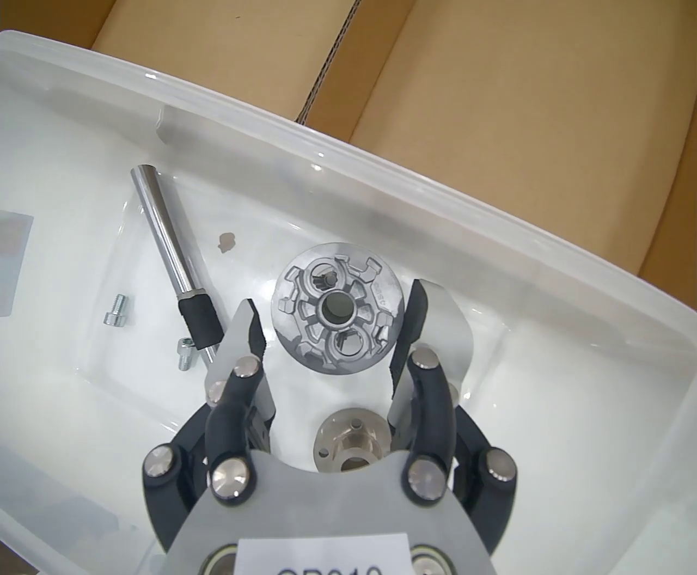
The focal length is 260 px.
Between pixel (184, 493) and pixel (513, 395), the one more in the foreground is pixel (184, 493).
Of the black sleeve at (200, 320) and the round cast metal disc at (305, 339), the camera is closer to the round cast metal disc.
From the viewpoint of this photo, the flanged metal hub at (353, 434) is 167 millimeters away.
